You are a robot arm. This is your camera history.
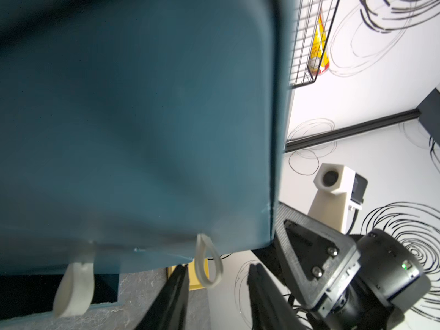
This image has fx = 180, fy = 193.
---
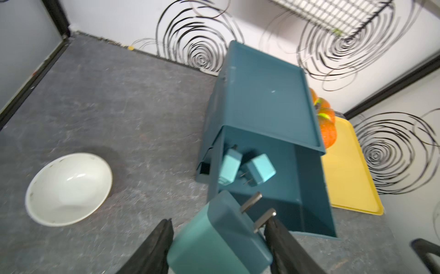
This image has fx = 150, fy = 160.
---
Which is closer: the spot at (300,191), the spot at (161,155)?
The spot at (300,191).

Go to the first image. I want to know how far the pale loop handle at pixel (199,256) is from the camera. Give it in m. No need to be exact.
0.09 m.

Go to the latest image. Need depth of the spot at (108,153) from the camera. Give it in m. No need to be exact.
0.36 m.

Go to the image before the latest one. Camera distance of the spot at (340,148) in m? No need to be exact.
0.78 m.

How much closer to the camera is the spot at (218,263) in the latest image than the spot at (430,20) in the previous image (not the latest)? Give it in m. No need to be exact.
0.39 m.

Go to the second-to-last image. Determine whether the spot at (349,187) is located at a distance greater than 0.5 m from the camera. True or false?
False.

